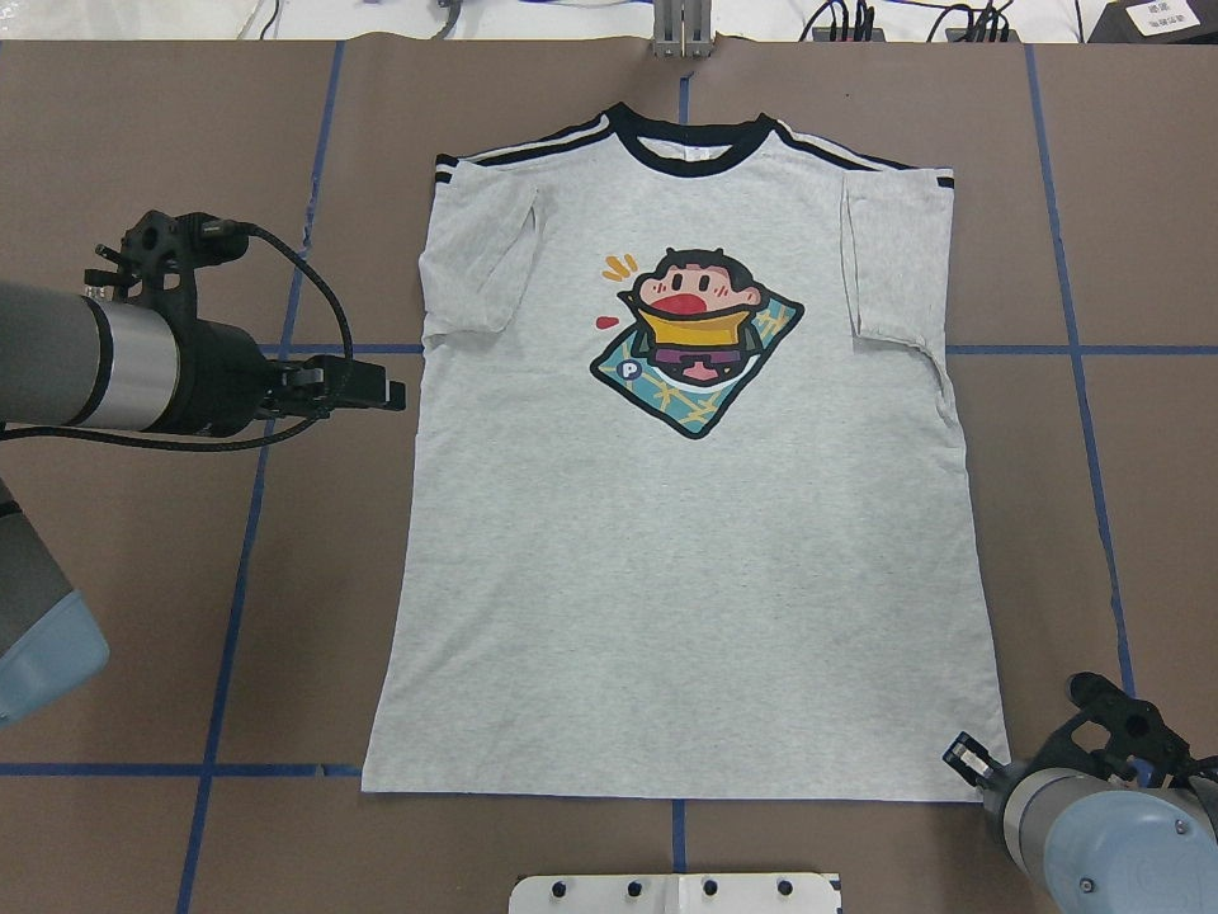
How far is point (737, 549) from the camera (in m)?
0.824
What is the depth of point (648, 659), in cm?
78.9
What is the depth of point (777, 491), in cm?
84.7
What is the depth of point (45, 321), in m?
0.453
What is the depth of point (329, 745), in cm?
76.1
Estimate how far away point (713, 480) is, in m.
0.850
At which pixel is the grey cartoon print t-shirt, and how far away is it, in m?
(685, 507), 0.839 m
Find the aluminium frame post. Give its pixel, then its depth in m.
(681, 28), 0.988 m
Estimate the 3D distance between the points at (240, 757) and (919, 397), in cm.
69.8
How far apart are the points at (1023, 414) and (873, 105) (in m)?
0.404
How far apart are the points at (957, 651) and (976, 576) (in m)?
0.072
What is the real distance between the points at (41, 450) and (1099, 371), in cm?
103.9
